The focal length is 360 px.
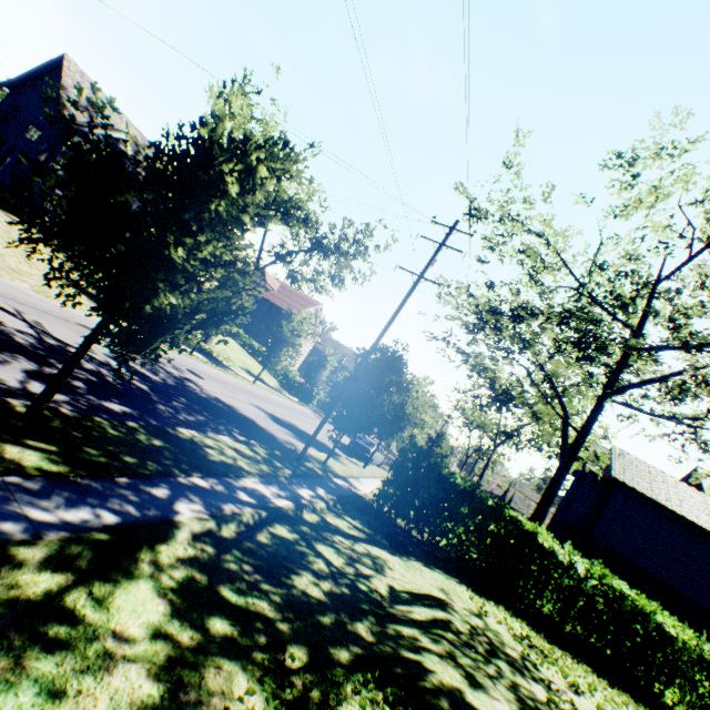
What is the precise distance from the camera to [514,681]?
21.8 ft

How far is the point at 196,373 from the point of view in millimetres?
18047

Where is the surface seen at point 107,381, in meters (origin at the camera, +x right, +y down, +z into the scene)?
(-6.72, 0.71, 9.62)

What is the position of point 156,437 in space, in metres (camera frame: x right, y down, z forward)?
(-4.49, 1.87, 8.05)

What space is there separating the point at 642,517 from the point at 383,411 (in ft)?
53.1

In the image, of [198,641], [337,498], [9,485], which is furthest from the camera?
[337,498]

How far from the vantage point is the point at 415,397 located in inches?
942

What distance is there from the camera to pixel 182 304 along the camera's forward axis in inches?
247

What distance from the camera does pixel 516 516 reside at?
506 inches

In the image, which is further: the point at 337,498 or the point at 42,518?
the point at 337,498

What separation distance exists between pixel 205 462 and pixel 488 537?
10.2 metres

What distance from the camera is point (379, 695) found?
14.9ft

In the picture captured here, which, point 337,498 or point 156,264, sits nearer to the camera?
point 156,264

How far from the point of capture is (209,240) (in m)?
5.56

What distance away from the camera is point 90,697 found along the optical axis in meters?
2.93

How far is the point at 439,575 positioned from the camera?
10.7 m

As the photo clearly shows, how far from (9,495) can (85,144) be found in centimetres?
505

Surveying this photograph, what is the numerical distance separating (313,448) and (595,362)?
13.4m

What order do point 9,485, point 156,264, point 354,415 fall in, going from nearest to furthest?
point 9,485 < point 156,264 < point 354,415

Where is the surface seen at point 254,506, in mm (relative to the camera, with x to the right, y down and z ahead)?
(-2242, 3381, 7926)

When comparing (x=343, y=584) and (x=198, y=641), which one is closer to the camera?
(x=198, y=641)

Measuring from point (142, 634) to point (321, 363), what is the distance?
31.9m

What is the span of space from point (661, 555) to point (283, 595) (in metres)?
22.7
